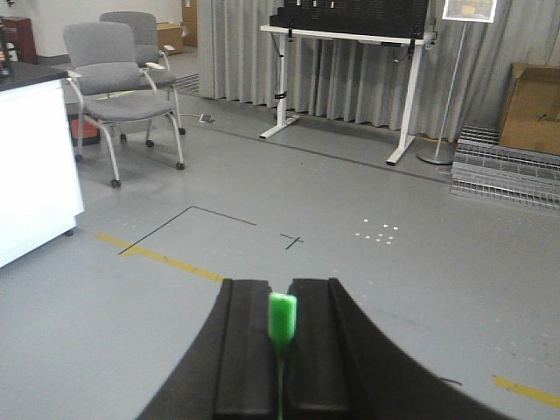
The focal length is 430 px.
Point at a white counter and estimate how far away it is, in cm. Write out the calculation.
Position in the image: (36, 166)
Endpoints: (42, 66), (42, 244)
Apparent size = 244 - 66 = 178 px
True size ≈ 77.3 cm
Depth = focal length * true size / apparent size = 430 * 77.3 / 178 = 186.7 cm
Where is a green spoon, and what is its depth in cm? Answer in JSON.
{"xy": [283, 316], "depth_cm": 9.9}
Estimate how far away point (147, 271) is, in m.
1.85
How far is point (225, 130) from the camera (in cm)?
351.6
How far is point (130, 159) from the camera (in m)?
2.92
